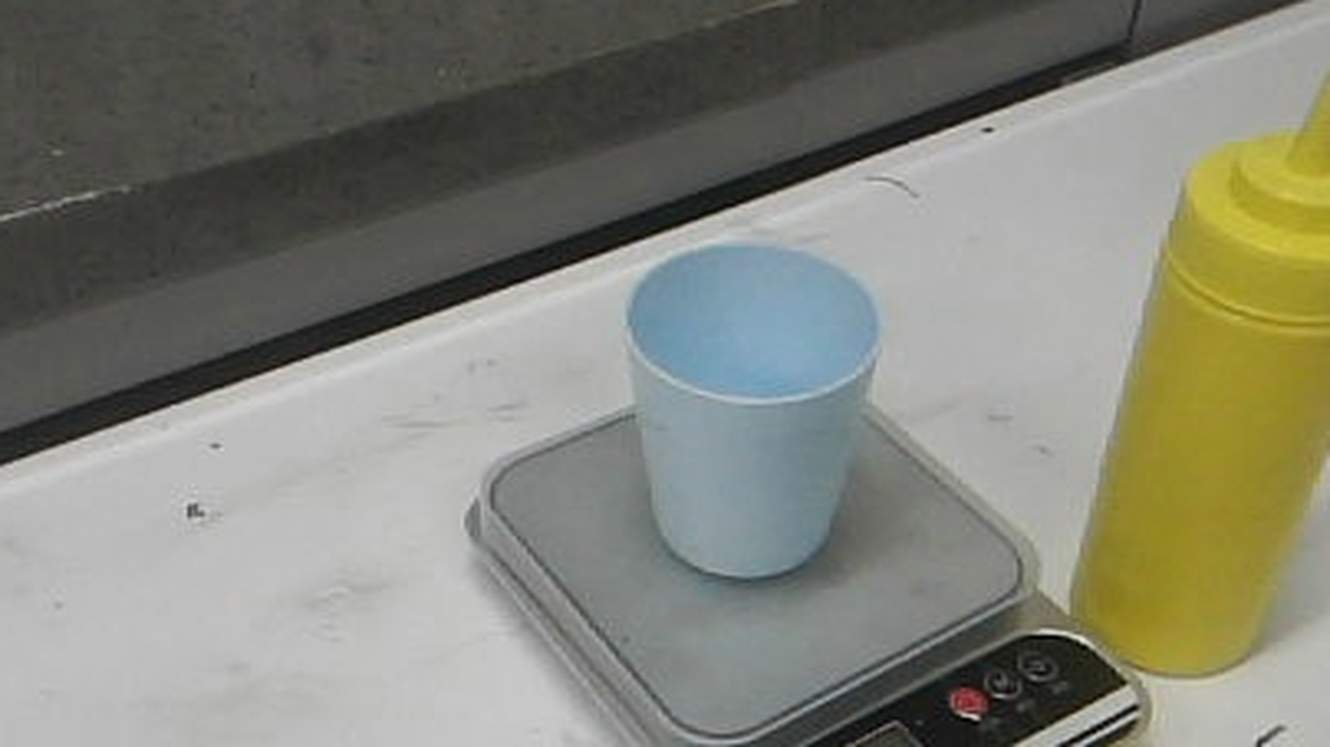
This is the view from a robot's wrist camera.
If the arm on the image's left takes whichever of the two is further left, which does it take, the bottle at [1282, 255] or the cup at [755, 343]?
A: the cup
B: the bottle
A
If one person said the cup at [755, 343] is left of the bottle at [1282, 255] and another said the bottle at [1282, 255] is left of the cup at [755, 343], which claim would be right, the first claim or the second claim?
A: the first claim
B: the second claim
A
